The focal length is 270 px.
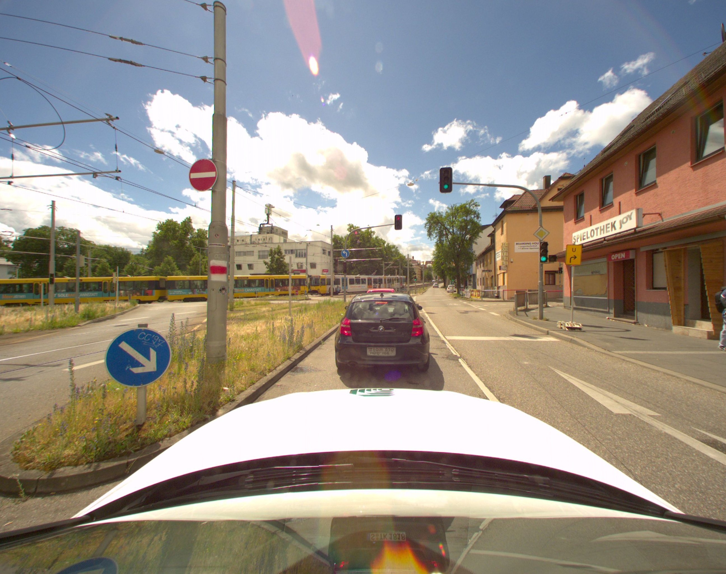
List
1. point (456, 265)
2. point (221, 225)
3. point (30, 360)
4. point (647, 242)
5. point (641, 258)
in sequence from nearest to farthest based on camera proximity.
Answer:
point (221, 225) < point (30, 360) < point (647, 242) < point (641, 258) < point (456, 265)

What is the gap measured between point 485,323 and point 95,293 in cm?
4389

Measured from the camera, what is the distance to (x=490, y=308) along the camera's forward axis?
18.2 m

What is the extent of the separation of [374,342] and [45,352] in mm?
8377

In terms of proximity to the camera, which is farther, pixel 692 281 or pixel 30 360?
pixel 692 281

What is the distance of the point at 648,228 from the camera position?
862 cm

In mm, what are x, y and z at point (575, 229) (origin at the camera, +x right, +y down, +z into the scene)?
(10784, -2852, 14130)

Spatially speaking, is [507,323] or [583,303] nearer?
[507,323]

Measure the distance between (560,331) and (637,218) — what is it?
4549 millimetres

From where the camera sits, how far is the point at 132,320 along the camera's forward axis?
1343 centimetres

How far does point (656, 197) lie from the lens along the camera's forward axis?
8.97 m

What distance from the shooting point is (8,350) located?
23.1 feet

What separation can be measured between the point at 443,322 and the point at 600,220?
8313 mm

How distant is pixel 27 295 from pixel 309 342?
46.4m

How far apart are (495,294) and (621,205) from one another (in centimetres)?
2039

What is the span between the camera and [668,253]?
8.16m

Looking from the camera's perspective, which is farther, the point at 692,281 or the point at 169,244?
the point at 169,244

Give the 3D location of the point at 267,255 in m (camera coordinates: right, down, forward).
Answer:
(-26.90, -7.96, 73.02)

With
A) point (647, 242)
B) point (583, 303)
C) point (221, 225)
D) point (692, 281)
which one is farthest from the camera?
point (583, 303)

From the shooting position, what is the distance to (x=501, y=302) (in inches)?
948

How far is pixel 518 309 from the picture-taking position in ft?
50.4

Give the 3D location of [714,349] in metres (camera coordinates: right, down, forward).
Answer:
(7.56, 1.37, 5.93)

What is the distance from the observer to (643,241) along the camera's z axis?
897 centimetres
